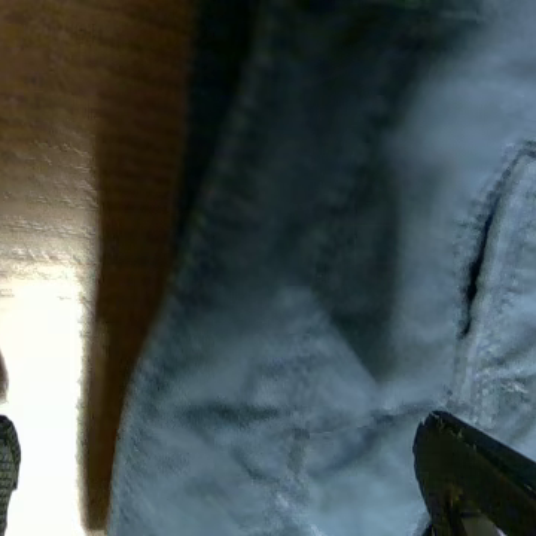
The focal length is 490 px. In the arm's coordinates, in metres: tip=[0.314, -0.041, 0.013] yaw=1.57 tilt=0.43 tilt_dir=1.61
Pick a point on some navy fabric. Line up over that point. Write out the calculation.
Navy fabric: at (434, 262)
Going straight down, the gripper lands at: (173, 371)
Error right in the picture ≈ 0.072 m
Error up in the picture ≈ 0.018 m
Picture right, in the arm's axes = (cos(yaw), sin(yaw)) = (cos(1.57), sin(1.57)) = (0.001, 1.000)
Picture up, in the arm's axes = (-sin(yaw), cos(yaw)) = (-1.000, 0.001)
Move = error right × picture right + error up × picture up = 0.072 × (0.001, 1.000) + 0.018 × (-1.000, 0.001) = (-0.018, 0.072) m
Goal = tip + move = (0.314, -0.041) + (-0.018, 0.072) = (0.296, 0.031) m
Length of the move = √((-0.018)² + 0.072²) = 0.074 m
Already lined up (within 0.02 m)? 0.074 ≥ 0.02, so no
